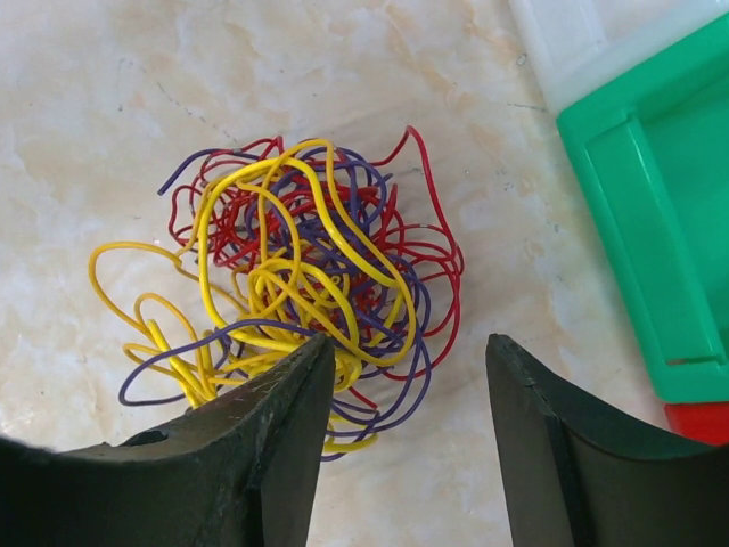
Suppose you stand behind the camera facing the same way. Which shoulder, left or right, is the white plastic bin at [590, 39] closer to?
Right
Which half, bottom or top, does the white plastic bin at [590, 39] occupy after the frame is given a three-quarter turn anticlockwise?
Bottom
